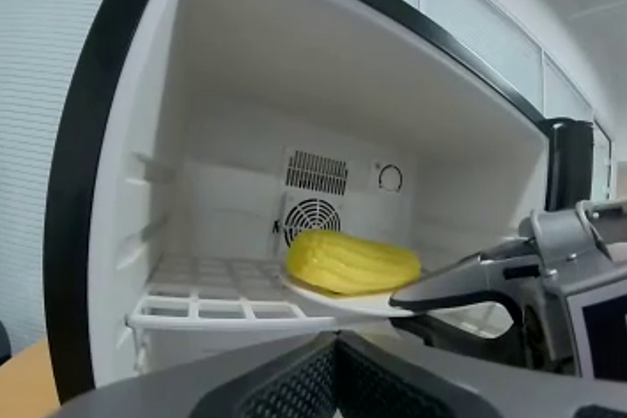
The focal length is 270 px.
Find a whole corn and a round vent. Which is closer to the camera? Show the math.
Whole corn: pixel (339, 263), depth ≈ 19.7 cm
Round vent: pixel (307, 215), depth ≈ 33.7 cm
Comparison: 19.7 < 33.7
Answer: whole corn
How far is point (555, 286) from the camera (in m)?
0.11
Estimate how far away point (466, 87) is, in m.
0.19
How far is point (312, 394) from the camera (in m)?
0.08
